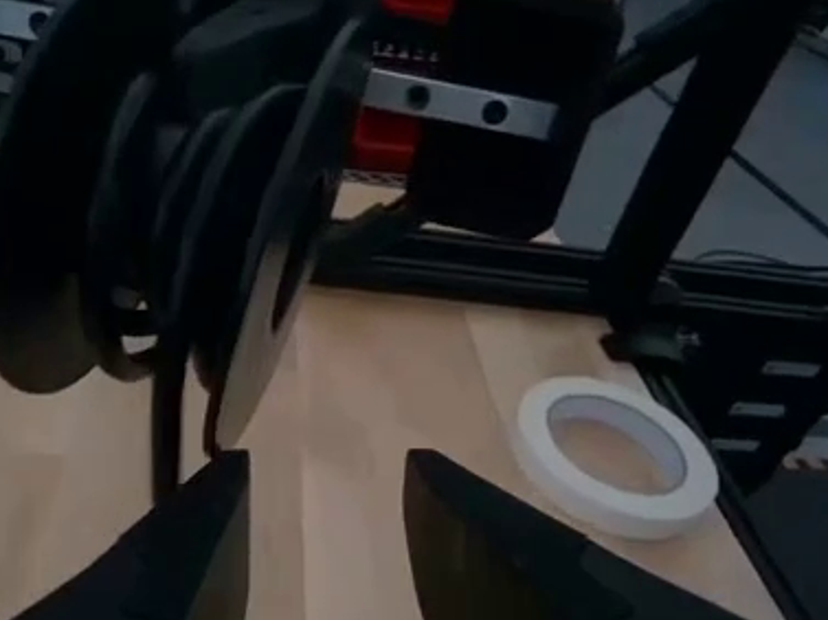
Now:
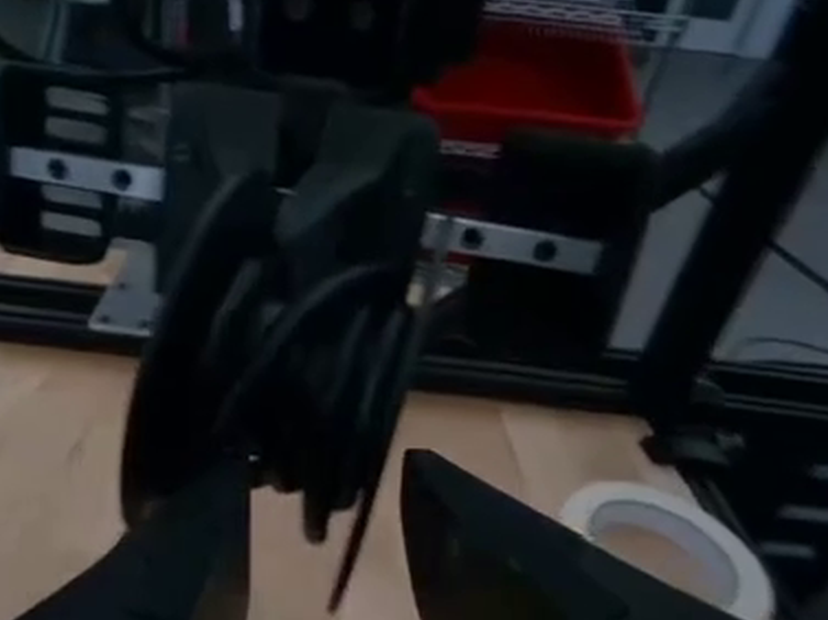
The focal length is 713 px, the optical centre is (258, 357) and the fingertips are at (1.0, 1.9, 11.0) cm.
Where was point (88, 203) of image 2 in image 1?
[8, 56]
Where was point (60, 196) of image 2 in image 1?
out of view
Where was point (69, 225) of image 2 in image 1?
out of view
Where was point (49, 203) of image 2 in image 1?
out of view
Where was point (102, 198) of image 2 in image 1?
[19, 48]
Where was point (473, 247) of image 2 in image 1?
[419, 107]
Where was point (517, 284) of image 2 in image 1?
[466, 152]
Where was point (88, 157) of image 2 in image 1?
out of view
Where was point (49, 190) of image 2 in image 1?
out of view
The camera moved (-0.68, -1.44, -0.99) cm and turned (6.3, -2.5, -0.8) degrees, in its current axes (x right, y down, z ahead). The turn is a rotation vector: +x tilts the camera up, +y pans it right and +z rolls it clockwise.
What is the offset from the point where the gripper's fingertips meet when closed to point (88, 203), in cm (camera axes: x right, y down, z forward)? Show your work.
Match in image 1: (8, 56)
Lens distortion: small
Without the rotation = (8, 56) rotated by (-6.3, 2.5, 0.8) degrees = (55, 145)
Shift in y = 145 - 203 = -58 px
Pixels from centre = 145 - 357 = -212 px
Depth = (focal length · move down - pixels from centre · move ahead) / shift = (713 · (-1.44) - (-212) · (-0.99)) / (-58) = (-1026.72 - 209.88) / (-58) = -1236.6 / (-58) = 21.3 cm
Right of the camera = (x - centre x) · depth / focal length = (88 - 258) · 21.3 / 713 = -5.1 cm
Down from the camera = (y - centre y) · depth / focal length = (203 - 357) · 21.3 / 713 = -4.6 cm
From the fingertips = (right, down, depth) - fingertips = (-5.1, -4.6, 21.3) - (1.0, 1.9, 11.0) = (-6.1, -6.5, 10.3) cm
Would the fingertips close on that exact spot? no
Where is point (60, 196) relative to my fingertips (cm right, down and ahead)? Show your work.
Match in image 1: out of view, so can't triangulate
Depth ≈ 21.5 cm
Right of the camera = (x - centre x) · depth / focal length = (60 - 258) · 21.5 / 713 = -6.0 cm
Down from the camera = (y - centre y) · depth / focal length = (196 - 357) · 21.5 / 713 = -4.9 cm
From the fingertips = (right, down, depth) - fingertips = (-6.0, -4.9, 21.5) - (1.0, 1.9, 11.0) = (-7.0, -6.8, 10.5) cm
Would the fingertips close on that exact spot? no
